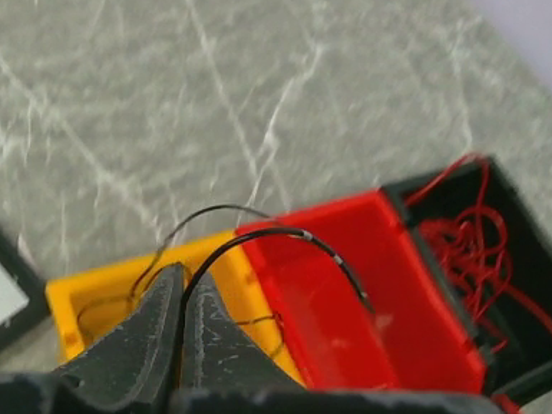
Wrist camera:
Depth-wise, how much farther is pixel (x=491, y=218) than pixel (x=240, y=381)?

39.9 cm.

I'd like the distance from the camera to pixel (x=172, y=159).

46.1 cm.

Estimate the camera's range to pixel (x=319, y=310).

43.9 cm.

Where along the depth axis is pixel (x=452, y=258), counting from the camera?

47.8 cm.

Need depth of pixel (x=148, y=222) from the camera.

42.5 cm.

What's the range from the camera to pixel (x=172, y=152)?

46.4 cm.

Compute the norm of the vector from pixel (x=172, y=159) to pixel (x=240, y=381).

39.7 cm.

